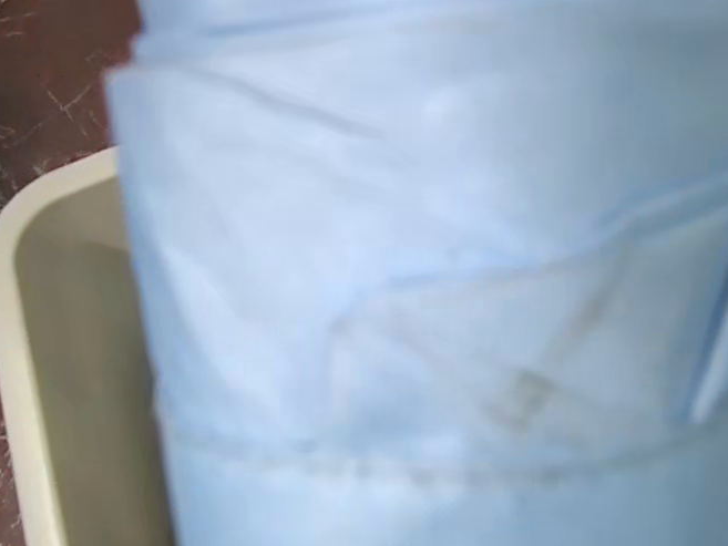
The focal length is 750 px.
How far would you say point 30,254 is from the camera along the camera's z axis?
0.283 meters

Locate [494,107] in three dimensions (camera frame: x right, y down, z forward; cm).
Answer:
(0.8, -1.0, 4.5)

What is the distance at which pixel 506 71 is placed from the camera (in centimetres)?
4.5

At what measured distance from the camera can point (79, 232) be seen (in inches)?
11.73

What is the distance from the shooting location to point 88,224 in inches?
11.72

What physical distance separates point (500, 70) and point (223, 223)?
21 millimetres

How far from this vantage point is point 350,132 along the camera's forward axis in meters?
0.048

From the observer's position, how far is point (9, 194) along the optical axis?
466 mm

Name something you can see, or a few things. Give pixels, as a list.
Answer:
- umbrella [465, 321]

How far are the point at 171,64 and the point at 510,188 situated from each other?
0.96 inches

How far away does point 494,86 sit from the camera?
0.148ft

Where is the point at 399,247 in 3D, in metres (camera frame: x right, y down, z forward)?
(0.003, -0.002, 0.048)

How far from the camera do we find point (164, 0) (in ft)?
0.185
